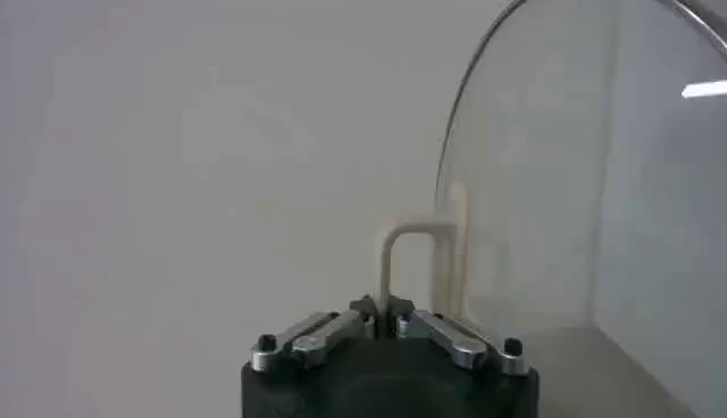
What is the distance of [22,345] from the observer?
2.374 feet

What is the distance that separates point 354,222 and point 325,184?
7.5cm

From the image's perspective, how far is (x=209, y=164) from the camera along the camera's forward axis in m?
0.60

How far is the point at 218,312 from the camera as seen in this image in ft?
2.16

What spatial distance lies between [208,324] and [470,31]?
638 mm

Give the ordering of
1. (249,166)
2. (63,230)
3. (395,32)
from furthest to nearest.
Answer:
(63,230) > (249,166) > (395,32)

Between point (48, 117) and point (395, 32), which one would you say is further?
point (48, 117)

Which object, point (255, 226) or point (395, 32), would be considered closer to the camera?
point (395, 32)

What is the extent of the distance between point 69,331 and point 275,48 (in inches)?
25.54

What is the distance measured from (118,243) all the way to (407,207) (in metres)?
0.51

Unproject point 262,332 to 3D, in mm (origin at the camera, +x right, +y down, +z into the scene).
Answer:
(-172, 216, 657)

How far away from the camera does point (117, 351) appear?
703mm

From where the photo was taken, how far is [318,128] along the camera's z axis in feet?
1.87

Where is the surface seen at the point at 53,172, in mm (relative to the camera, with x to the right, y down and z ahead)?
(-519, -63, 629)

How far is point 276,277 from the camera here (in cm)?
63.2

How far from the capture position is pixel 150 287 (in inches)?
26.17

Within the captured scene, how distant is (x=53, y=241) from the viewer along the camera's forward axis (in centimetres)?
66.2

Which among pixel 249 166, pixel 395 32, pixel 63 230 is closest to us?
pixel 395 32

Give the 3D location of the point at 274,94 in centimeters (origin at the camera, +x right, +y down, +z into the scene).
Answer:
(-13.1, -17.3, 56.4)

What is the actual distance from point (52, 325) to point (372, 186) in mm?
663

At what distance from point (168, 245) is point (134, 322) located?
0.17 m

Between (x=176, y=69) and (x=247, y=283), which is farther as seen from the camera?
(x=247, y=283)

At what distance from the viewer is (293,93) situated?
1.841ft
